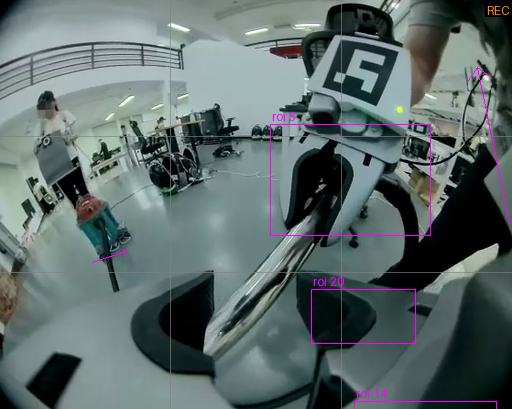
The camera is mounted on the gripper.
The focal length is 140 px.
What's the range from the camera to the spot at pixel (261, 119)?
12.3 feet
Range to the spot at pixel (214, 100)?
12.3 feet
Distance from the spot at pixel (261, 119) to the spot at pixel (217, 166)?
8.4 feet
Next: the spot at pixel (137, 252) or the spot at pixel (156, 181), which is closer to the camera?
the spot at pixel (137, 252)
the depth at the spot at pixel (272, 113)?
11.7 feet
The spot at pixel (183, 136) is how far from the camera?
13.8 feet
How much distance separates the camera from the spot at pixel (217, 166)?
7.2 feet
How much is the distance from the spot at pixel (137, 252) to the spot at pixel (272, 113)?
14.1 feet
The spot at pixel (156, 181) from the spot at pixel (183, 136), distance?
12.6 feet
